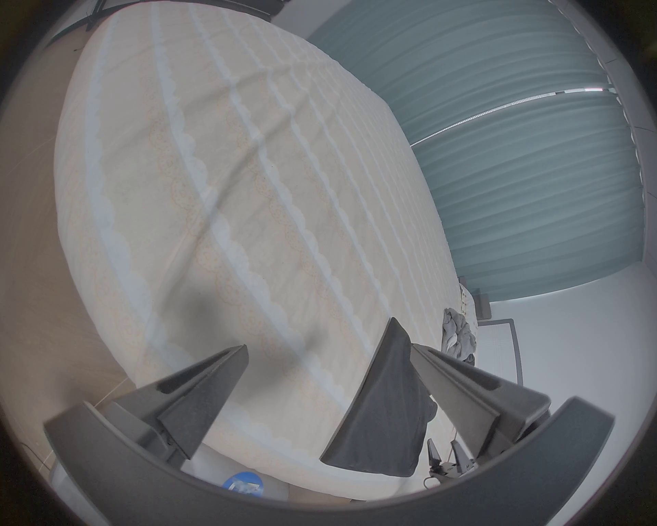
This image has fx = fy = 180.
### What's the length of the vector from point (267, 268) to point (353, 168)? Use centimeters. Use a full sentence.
The vector from point (267, 268) to point (353, 168) has a length of 24.6 cm.

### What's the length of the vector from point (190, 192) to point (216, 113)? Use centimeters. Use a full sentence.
The vector from point (190, 192) to point (216, 113) has a length of 9.6 cm.

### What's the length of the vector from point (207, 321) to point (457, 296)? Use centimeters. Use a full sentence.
The vector from point (207, 321) to point (457, 296) has a length of 132.5 cm.

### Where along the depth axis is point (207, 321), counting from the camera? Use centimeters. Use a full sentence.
Looking through the camera, point (207, 321) is about 10.2 cm away.

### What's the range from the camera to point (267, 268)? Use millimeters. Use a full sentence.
The distance from the camera to point (267, 268) is 144 mm.

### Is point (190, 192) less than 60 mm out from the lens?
No

